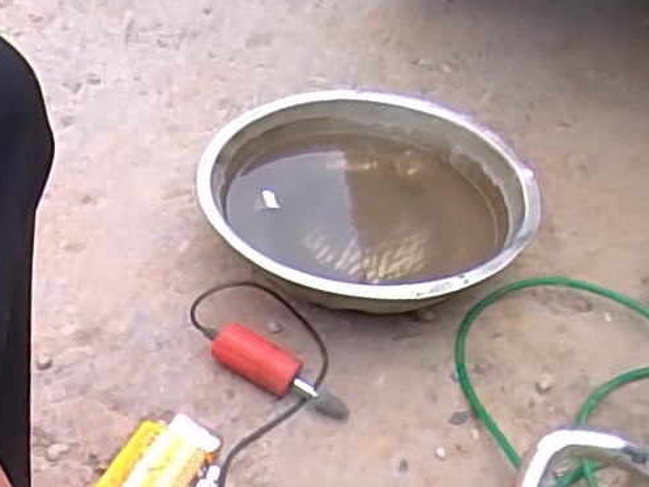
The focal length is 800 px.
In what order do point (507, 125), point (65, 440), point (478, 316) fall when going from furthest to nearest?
point (507, 125), point (478, 316), point (65, 440)

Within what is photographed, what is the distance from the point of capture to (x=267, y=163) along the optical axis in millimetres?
1085

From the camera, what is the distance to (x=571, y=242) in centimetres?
109.3

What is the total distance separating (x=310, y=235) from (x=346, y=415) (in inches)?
9.16

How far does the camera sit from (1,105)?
397mm

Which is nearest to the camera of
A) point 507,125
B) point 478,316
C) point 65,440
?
point 65,440

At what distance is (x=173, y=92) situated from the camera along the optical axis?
121.7 cm

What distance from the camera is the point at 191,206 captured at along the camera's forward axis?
40.34 inches

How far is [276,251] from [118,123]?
14.03 inches

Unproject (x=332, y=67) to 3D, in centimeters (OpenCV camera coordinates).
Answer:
(1.2, -30.3, 139.9)

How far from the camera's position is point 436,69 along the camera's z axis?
143.3 cm

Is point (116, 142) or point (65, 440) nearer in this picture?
point (65, 440)

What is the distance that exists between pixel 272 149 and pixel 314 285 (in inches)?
13.16

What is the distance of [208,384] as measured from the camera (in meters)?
0.811

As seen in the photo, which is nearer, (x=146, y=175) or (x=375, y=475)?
(x=375, y=475)

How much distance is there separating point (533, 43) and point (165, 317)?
0.964 m

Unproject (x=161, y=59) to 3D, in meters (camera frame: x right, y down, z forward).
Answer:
(-0.264, -0.297, 1.292)

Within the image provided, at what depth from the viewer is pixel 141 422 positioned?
2.427 feet

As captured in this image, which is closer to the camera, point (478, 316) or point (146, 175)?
point (478, 316)

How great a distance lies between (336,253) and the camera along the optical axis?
944 mm

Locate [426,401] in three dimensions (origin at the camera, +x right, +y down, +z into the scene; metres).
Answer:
(0.108, 0.168, 0.853)

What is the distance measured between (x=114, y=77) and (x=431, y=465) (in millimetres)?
771

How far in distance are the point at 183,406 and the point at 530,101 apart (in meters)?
0.874
